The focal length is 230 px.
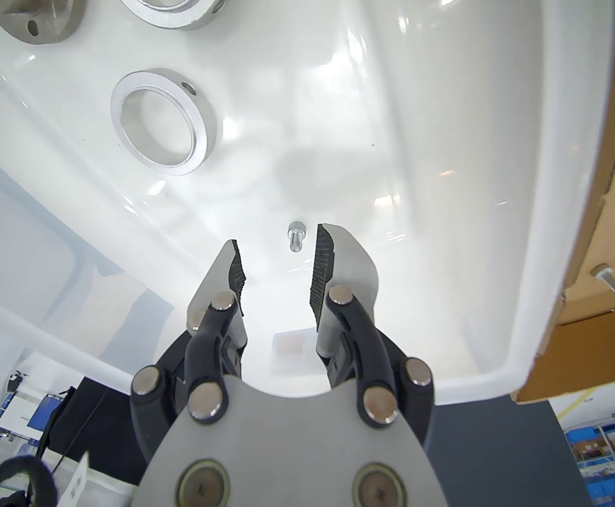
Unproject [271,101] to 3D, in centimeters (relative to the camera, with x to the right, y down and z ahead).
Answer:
(-1.3, -7.1, 11.4)

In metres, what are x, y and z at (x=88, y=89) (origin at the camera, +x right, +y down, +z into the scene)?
(-0.111, -0.082, 0.114)

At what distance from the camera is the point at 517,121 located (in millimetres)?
96

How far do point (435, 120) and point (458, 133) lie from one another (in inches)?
0.59

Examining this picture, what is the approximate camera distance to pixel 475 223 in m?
0.148

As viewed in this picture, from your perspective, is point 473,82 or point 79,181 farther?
point 79,181

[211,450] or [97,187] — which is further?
[97,187]

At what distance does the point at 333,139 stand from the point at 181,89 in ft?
0.248

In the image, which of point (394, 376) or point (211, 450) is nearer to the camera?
point (211, 450)

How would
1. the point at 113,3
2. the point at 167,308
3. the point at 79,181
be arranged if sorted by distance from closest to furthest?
the point at 113,3, the point at 79,181, the point at 167,308

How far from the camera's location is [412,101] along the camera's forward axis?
0.352 ft

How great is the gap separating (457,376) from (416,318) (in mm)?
137

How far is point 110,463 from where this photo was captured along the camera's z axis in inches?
19.84

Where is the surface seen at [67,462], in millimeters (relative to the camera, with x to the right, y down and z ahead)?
(-544, 520, 474)

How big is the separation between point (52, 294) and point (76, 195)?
0.183 meters

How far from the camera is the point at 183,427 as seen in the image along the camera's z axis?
52 mm

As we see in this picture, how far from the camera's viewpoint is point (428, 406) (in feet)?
0.198

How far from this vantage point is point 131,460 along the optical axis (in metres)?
0.528

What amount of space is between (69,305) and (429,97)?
1.358 feet

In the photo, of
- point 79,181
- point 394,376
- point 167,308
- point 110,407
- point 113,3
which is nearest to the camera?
point 394,376

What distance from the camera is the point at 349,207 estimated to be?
0.150 m

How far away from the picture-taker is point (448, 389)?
9.9 centimetres

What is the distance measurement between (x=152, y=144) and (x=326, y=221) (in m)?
0.114
